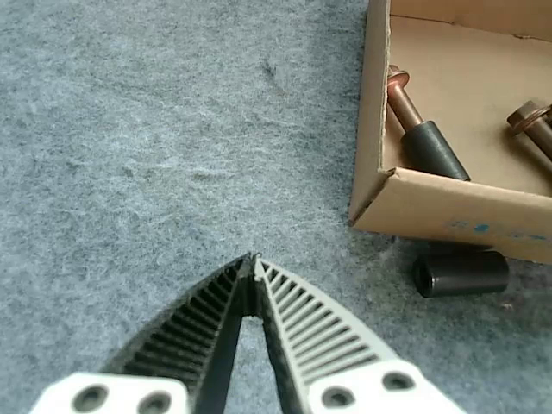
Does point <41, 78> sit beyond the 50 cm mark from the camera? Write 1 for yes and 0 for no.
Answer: 0
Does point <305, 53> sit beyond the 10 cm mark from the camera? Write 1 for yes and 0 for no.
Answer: 1
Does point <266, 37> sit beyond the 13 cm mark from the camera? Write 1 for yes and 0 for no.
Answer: 1
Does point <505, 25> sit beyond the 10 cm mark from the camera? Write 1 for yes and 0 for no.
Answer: 1
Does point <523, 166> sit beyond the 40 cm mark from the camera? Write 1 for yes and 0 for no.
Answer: 0
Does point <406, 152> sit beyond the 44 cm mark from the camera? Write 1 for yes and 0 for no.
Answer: 0
